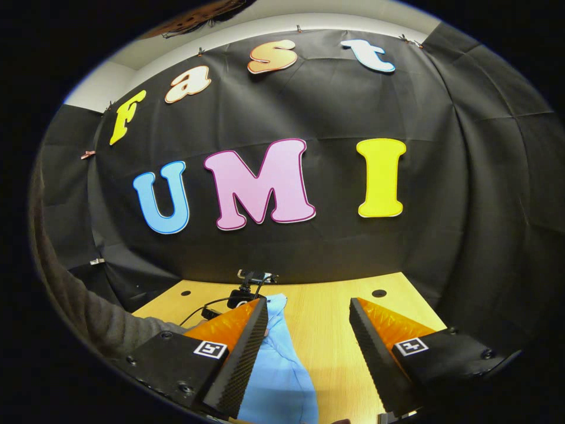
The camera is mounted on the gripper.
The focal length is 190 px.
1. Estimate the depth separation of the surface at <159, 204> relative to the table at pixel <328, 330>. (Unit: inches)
9.4 inches
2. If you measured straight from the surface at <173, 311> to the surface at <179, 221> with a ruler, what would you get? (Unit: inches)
16.5 inches
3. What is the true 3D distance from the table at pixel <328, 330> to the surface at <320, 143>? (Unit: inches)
25.2 inches
